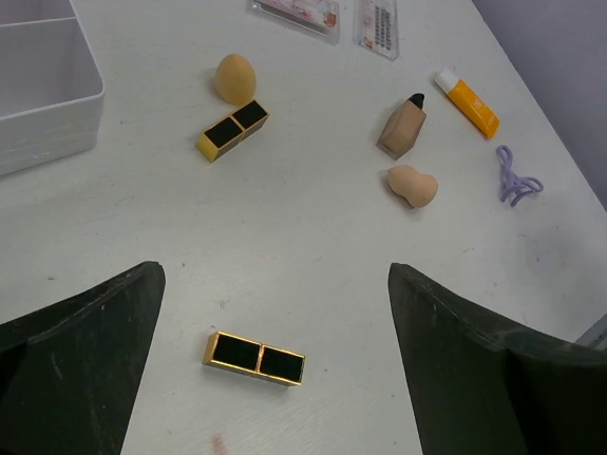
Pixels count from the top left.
**Question:** How far is point (31,31) from where the picture was taken? No need to be exact.
**Answer:** 10 inches

**Question:** How far does point (116,437) lie from the point of view of this shot? No need to be exact.
**Answer:** 4 inches

**Question:** Tell me how far into the scene point (267,280) sits, measured from the camera. No need to be exact.
**Answer:** 14 inches

**Question:** What's the camera depth reading for point (606,383)? No need to be exact.
**Answer:** 2 inches

**Question:** what depth is point (162,90) at
No need to be exact.
**Answer:** 15 inches

